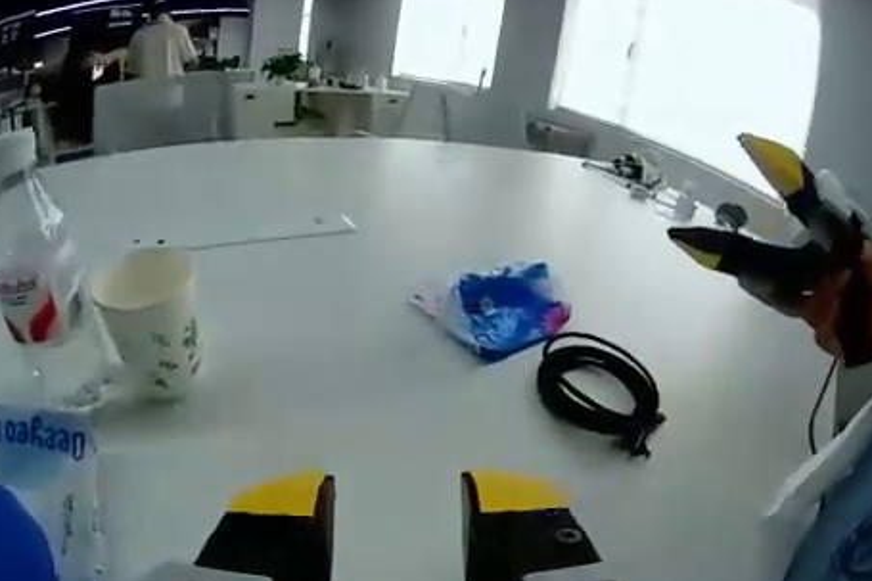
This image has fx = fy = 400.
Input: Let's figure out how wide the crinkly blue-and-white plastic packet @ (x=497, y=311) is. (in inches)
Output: 3.0
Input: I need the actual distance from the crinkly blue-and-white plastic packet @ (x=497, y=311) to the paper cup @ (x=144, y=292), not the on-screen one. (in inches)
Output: 11.1
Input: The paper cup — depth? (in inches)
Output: 7.6
